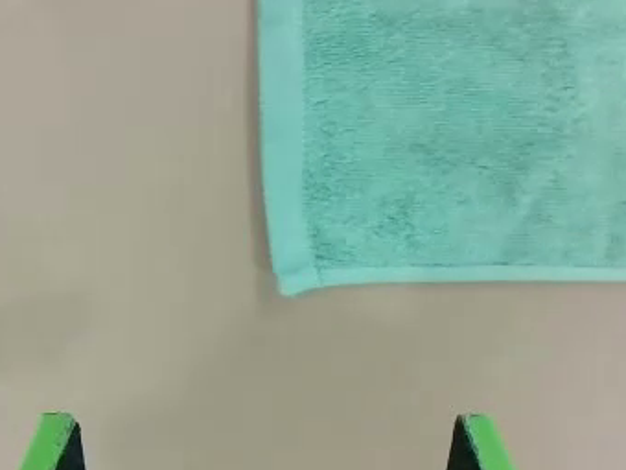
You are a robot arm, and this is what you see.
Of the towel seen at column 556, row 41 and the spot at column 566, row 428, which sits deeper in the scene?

the spot at column 566, row 428

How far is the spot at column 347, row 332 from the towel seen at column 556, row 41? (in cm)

about 15.3 cm

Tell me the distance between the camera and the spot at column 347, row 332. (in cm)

about 28.7 cm

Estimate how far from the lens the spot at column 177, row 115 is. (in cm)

about 25.0 cm

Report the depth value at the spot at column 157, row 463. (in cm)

about 29.8 cm

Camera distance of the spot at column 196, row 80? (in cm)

about 24.7 cm

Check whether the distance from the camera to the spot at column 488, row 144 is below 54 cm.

yep

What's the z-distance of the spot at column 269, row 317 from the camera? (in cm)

about 28.1 cm

